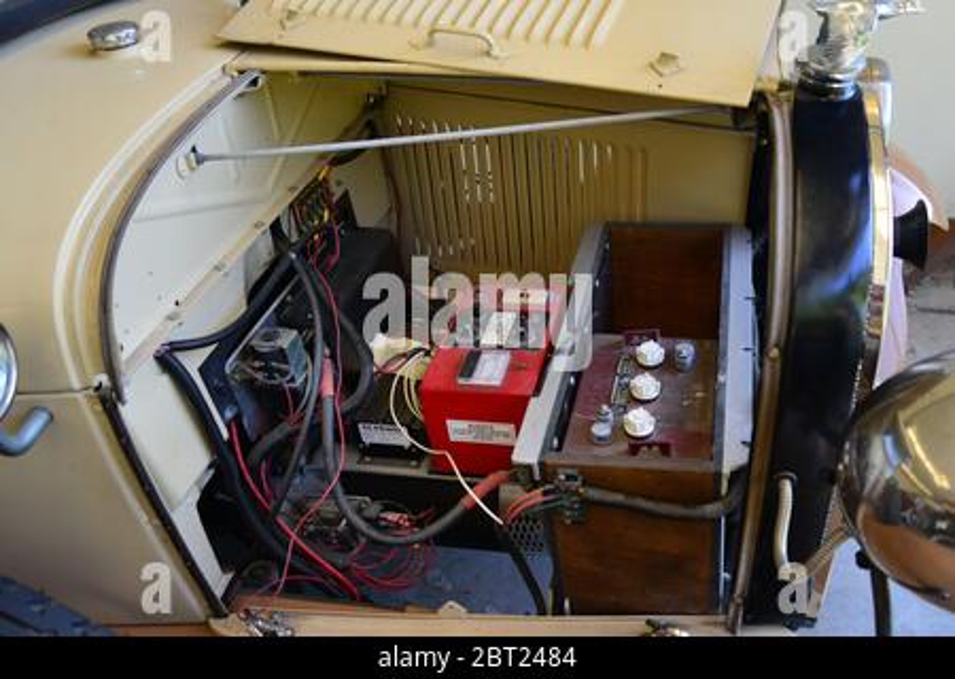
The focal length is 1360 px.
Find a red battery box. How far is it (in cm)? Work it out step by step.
Pixel: (478, 404)
Edge pixels: (444, 472), (506, 349)
Apparent size = √((506 − 444)² + (472 − 349)²) = 138 px
Actual size ≈ 19.0 cm
Distance from the camera = focal length × actual size ÷ apparent size = 1360 × 19.0 ÷ 138 = 187.2 cm
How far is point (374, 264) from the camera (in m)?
2.16
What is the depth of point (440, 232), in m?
2.27
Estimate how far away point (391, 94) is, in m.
2.15
